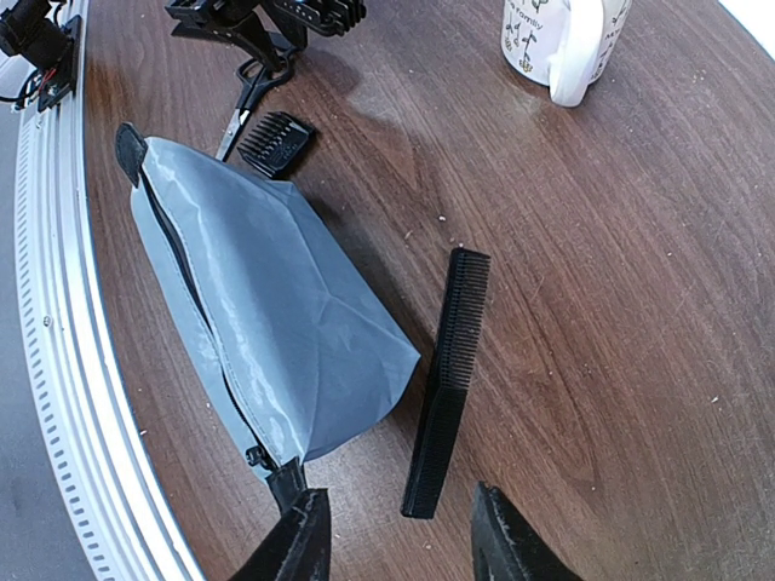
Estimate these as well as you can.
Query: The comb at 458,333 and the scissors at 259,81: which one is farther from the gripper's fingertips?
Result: The scissors
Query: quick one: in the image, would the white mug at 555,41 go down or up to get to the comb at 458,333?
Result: Down
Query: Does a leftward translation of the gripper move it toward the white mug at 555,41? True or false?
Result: False
